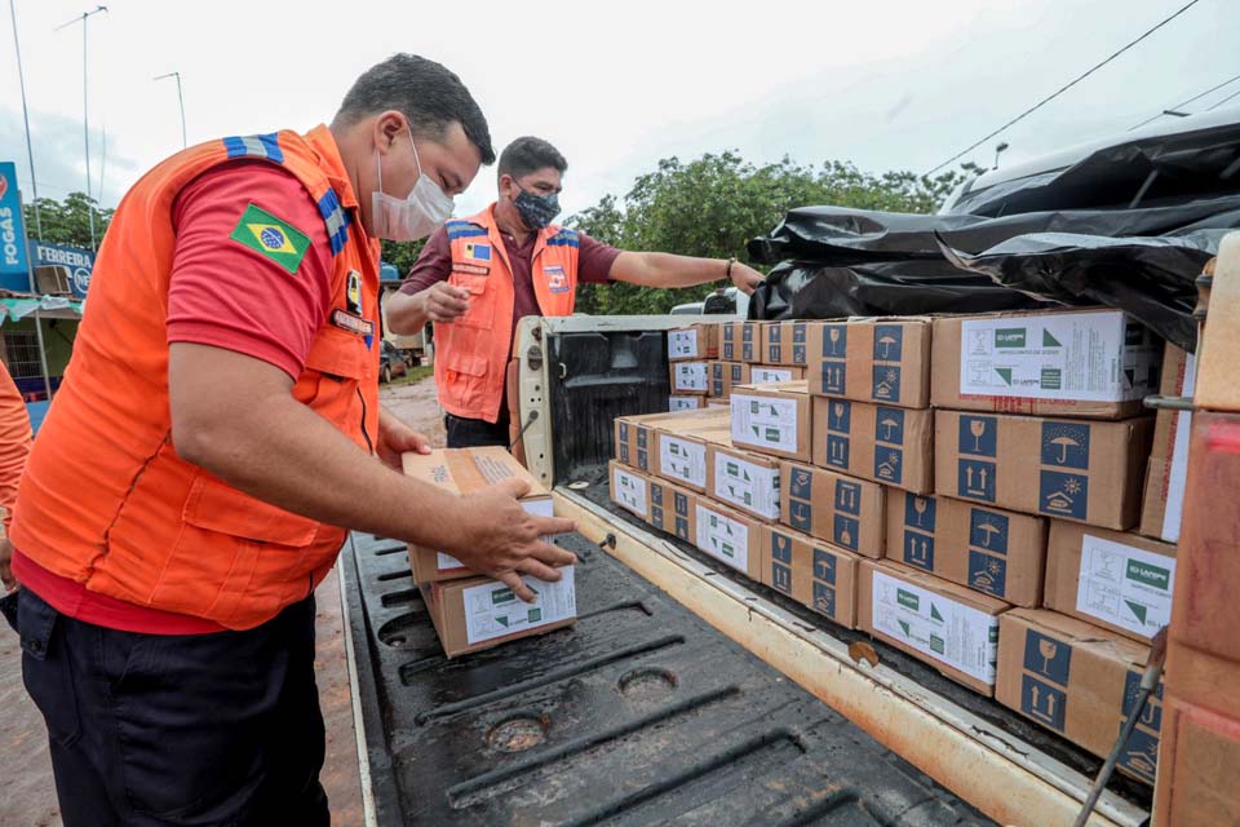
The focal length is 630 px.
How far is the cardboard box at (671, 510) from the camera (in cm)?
233.6
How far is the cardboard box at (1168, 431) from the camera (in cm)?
110.9
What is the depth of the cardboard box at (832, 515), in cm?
171.4
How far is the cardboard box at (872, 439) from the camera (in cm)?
159.6
